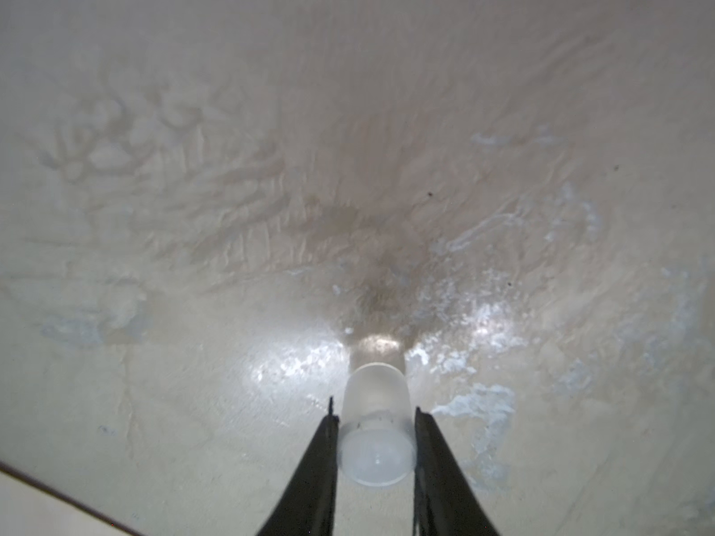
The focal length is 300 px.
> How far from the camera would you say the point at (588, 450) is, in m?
0.126
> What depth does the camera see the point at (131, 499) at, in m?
0.154
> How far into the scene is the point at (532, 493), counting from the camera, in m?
0.137
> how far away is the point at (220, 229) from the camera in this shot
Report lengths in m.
0.104
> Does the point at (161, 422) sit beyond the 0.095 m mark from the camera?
Yes
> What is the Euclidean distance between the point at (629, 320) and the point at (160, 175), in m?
0.169
